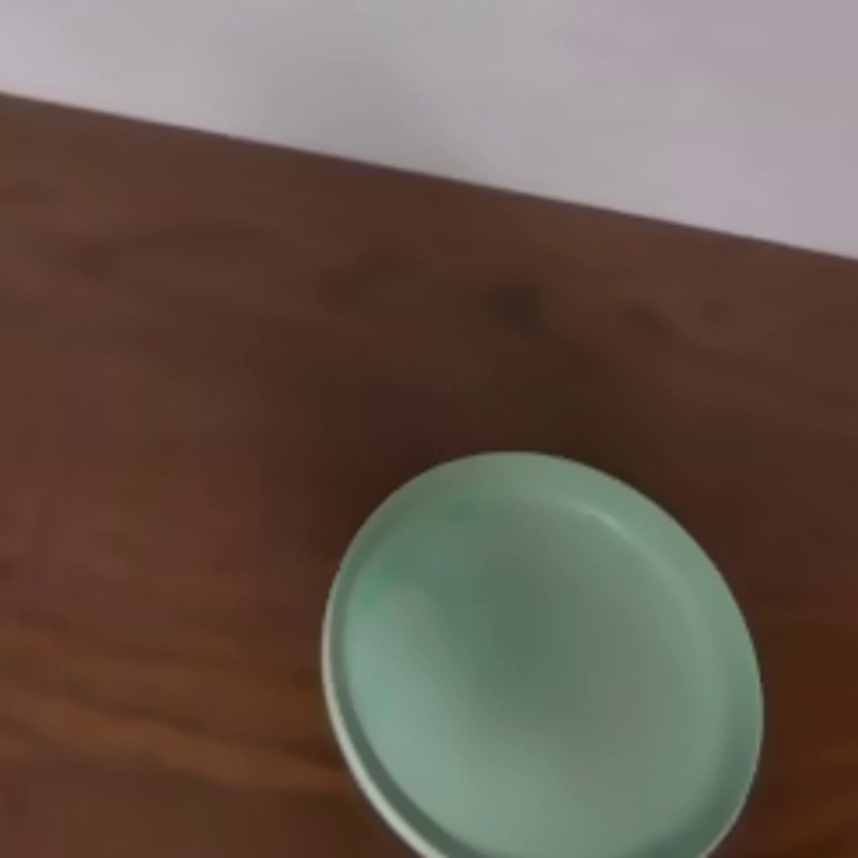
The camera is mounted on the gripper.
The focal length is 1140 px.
- Give the depth of the round pale teal plate relative to the camera.
- The camera's distance to the round pale teal plate comes out to 49.5 centimeters.
- Would the round pale teal plate make it through a 10 centimeters-wide passage?
- nope
